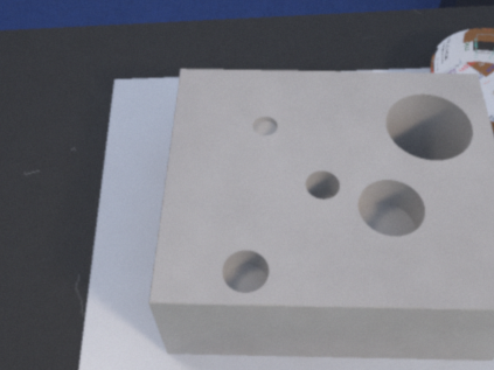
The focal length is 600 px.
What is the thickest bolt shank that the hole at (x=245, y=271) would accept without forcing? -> Around 2.1 cm.
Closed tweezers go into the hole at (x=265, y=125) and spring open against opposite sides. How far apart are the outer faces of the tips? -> Around 1.3 cm.
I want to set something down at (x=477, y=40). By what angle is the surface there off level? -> Around 78 degrees.
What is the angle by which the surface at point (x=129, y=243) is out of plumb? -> Around 90 degrees.
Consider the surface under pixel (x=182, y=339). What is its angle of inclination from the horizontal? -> Around 90 degrees.
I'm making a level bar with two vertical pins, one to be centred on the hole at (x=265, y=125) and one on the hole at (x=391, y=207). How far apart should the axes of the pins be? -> Around 7.8 cm.
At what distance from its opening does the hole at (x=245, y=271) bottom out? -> Around 1.4 cm.
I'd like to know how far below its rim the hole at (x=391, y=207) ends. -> Around 2.1 cm.
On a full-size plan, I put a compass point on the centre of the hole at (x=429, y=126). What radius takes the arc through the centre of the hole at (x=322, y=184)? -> Around 6.9 cm.
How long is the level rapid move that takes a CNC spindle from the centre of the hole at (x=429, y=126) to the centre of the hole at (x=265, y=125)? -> Around 8.6 cm.
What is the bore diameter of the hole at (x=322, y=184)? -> Around 1.7 cm.
